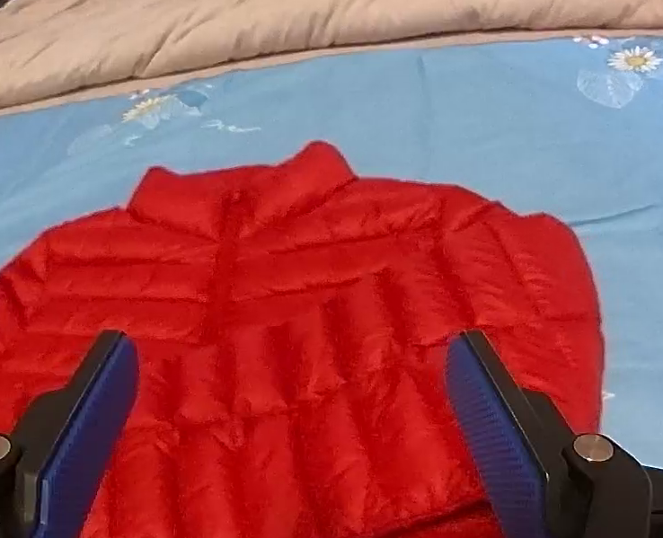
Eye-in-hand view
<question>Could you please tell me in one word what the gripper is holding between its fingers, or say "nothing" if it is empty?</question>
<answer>Nothing</answer>
<question>What's the depth to point (517, 189)? Reply in plain English.</question>
<answer>Close to 41.6 centimeters.</answer>
<question>Depth estimate for the spot at (300, 2), please. Reply in plain English.</question>
<answer>The spot at (300, 2) sits about 64.8 centimeters away.</answer>
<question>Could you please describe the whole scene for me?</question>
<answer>A red quilted puffer jacket is laid out on a light blue fabric printed with white daisy-like flowers. A beige, padded-looking cover lies along the top of the view. Two dark gripper fingers with blue inner pads reach in from the bottom left and bottom right.</answer>
<question>The jacket at (300, 316) from the spot at (300, 2), distance? Reply in plain English.</question>
<answer>It's about 49.1 centimeters.</answer>
<question>Is the jacket at (300, 316) more distant from the camera than 40 centimeters? Write 1 for yes and 0 for no.</question>
<answer>0</answer>
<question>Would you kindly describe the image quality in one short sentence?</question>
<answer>The image is somewhat soft and grainy, but the main things in it are still easy to make out.</answer>
